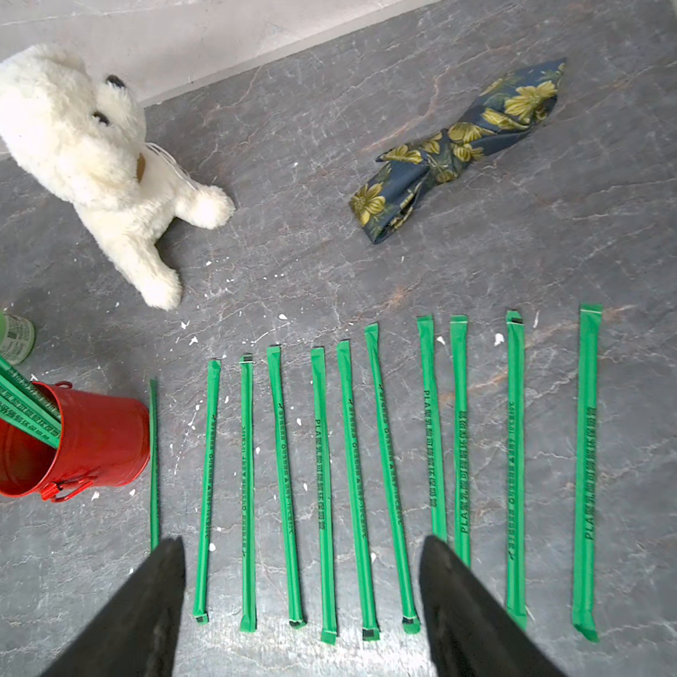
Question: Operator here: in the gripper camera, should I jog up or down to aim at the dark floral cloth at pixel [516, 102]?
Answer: Up

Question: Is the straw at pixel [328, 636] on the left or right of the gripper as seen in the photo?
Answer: Right

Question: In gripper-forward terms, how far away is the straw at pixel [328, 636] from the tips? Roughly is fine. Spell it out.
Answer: Twelve centimetres

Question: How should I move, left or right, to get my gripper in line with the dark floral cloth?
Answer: Right

